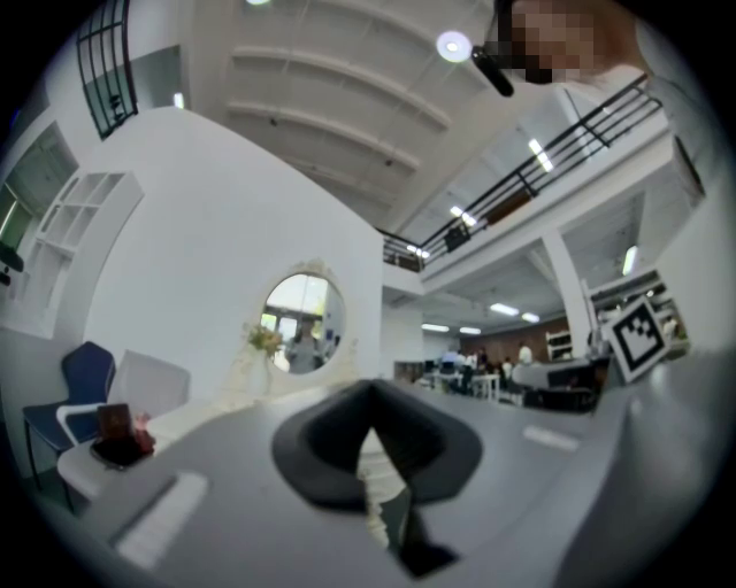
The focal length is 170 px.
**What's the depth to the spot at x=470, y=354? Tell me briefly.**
Somewhere near 6.02m.

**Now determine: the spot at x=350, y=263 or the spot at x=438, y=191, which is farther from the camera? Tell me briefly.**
The spot at x=438, y=191 lies farther out.

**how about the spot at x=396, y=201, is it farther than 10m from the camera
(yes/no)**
No

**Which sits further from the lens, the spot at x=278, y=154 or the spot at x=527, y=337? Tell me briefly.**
It's the spot at x=527, y=337.

